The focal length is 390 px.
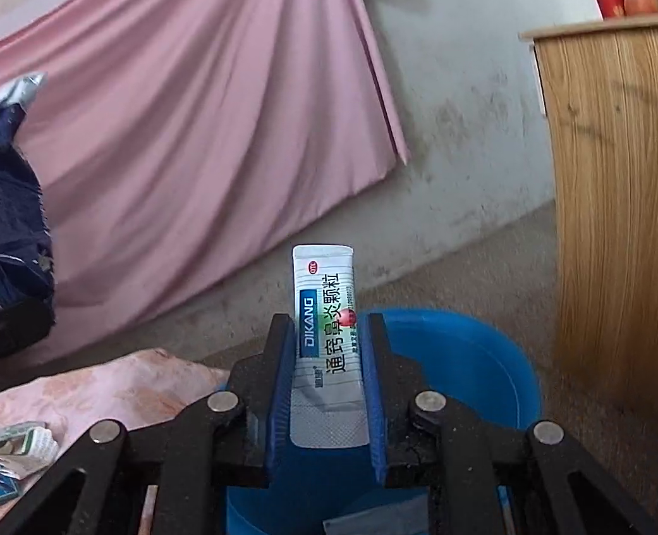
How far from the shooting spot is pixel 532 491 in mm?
59

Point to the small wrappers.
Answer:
(3, 461)

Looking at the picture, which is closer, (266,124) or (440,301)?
(266,124)

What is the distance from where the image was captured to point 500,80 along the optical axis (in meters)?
1.318

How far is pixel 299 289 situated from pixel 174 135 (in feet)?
3.224

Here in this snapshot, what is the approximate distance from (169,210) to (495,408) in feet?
3.157

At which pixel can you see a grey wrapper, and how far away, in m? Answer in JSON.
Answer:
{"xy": [376, 525], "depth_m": 0.393}

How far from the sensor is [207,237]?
104.3 cm

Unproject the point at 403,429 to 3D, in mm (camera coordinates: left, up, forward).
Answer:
(-16, -35, 77)

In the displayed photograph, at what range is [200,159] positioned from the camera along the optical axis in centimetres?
100.2

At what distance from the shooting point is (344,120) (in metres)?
1.083

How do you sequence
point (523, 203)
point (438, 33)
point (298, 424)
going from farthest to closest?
1. point (523, 203)
2. point (438, 33)
3. point (298, 424)

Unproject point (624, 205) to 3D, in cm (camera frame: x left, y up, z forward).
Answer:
(-46.8, 8.5, 47.8)

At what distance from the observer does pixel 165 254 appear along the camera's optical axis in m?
1.024

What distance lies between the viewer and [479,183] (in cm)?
141.3

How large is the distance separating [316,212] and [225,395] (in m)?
1.092

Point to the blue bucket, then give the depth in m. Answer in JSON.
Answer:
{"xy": [464, 373], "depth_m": 0.332}

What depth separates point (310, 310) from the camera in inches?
5.18

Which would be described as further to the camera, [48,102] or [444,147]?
[444,147]

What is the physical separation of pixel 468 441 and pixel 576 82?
62.1cm
